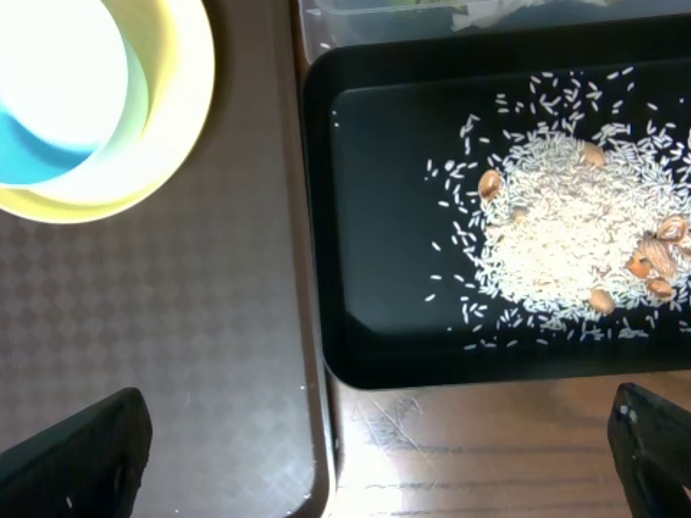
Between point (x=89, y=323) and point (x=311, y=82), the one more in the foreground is point (x=311, y=82).
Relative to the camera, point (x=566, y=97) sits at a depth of 27.3 cm.
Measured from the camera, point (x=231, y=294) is 29.9 cm away.
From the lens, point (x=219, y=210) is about 29.8 cm away.
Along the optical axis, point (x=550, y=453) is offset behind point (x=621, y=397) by 19.9 cm.
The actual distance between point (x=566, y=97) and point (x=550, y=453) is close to 22.1 cm.
